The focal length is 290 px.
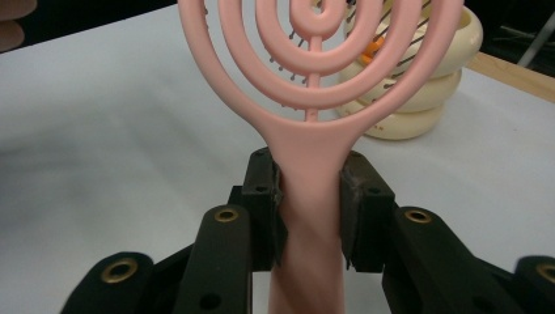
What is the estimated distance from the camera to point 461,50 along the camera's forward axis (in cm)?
19.5

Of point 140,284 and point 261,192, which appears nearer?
point 140,284

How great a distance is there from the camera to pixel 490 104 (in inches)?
11.63

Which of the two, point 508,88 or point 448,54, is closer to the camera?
point 448,54

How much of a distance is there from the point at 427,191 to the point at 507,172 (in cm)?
7.6

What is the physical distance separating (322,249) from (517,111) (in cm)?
31.2

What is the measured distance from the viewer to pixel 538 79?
0.36m

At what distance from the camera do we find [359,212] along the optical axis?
0.07 metres

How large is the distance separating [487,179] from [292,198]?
22.0cm

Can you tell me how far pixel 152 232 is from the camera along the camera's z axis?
204mm

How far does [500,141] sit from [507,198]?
6.7 cm

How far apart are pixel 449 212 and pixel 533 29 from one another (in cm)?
191.2

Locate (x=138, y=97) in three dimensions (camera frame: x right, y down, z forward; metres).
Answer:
(-0.151, -0.065, 0.308)

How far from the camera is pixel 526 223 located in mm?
205

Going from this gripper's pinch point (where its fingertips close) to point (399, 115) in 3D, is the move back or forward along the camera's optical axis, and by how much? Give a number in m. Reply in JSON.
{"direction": "forward", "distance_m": 0.121}

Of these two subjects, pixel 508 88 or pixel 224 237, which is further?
pixel 508 88

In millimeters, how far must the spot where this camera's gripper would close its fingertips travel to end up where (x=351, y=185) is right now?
34

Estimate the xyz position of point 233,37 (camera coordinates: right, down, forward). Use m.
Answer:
(-0.012, -0.032, 0.076)

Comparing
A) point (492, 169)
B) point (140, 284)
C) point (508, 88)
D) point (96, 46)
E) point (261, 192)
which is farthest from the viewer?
point (96, 46)

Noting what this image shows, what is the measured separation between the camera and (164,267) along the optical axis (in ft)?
0.21

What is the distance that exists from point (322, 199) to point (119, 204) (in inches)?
7.47

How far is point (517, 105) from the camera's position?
294 mm

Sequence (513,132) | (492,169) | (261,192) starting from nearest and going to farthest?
(261,192) < (492,169) < (513,132)

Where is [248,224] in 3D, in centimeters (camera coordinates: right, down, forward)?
(-0.7, 1.6, 6.8)

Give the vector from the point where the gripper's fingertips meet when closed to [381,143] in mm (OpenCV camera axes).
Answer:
(87, -19, 147)

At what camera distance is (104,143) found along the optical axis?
263 mm

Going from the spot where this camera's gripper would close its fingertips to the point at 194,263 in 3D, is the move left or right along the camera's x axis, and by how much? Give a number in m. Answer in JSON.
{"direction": "left", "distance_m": 0.025}
